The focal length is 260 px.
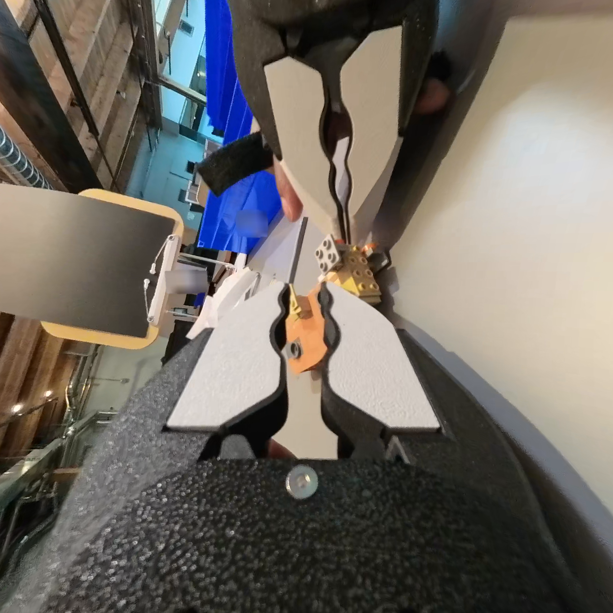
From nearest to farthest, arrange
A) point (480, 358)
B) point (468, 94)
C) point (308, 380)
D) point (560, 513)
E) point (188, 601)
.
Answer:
point (188, 601)
point (560, 513)
point (480, 358)
point (468, 94)
point (308, 380)

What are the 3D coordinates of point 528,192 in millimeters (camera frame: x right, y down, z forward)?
(76, -39, 89)

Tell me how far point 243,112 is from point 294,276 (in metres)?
0.377

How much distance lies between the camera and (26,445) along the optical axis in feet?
14.924

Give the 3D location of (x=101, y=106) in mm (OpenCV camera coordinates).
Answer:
(-3669, -3578, 4607)

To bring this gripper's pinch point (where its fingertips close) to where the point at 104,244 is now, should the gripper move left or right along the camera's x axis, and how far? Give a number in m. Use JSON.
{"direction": "left", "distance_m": 0.456}

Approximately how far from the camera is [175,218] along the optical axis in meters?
0.610

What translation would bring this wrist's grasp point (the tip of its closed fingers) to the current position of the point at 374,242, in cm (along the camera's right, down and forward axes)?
(4.3, -2.9, 1.9)

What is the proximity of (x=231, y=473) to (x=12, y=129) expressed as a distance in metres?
4.445

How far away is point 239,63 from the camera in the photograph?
0.410 feet

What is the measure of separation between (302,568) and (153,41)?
7.574 metres

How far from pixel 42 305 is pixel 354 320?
75.0 cm

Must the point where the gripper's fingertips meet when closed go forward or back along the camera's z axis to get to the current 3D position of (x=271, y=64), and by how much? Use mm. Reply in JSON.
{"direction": "back", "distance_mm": 20}

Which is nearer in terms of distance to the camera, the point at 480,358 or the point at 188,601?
the point at 188,601

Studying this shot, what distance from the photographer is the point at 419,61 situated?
0.363 feet

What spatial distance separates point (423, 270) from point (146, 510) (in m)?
0.125

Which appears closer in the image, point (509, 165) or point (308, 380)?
point (509, 165)

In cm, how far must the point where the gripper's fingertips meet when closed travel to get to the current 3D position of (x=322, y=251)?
2.2

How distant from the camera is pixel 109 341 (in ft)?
1.878

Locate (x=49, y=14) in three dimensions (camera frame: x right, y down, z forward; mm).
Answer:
(-2918, -3325, 2925)

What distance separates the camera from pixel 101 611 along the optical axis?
0.036 metres

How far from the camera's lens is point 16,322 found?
154.82 inches

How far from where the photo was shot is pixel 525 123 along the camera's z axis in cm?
9.4

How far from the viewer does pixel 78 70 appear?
377.0 centimetres

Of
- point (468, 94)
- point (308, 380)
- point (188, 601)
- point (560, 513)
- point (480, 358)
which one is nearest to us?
point (188, 601)

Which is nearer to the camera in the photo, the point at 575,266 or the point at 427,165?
the point at 575,266
